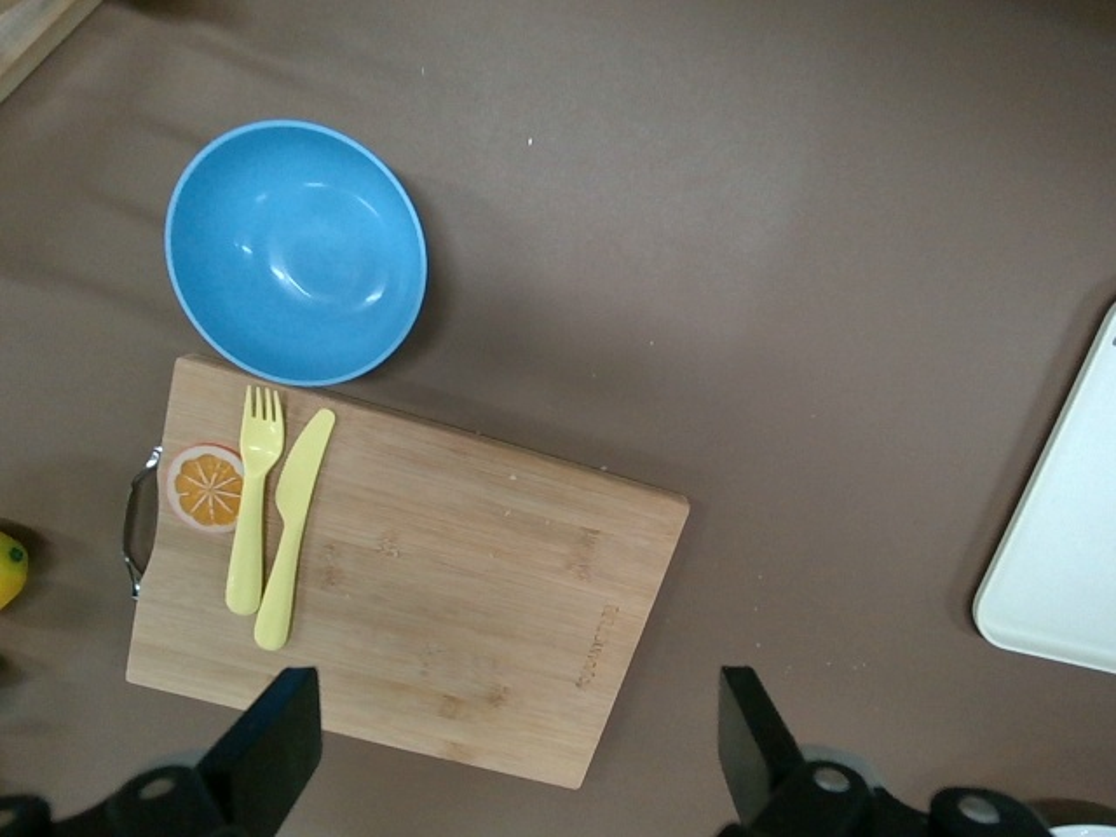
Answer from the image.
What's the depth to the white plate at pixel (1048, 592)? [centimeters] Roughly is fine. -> Depth: 47 centimeters.
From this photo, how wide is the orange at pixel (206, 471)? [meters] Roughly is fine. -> It measures about 0.05 meters.
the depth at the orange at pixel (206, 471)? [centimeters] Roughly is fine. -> That's 42 centimeters.
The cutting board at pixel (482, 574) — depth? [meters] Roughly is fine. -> Around 0.44 meters.
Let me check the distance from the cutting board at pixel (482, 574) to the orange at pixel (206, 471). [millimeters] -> Straight line: 184 millimeters.
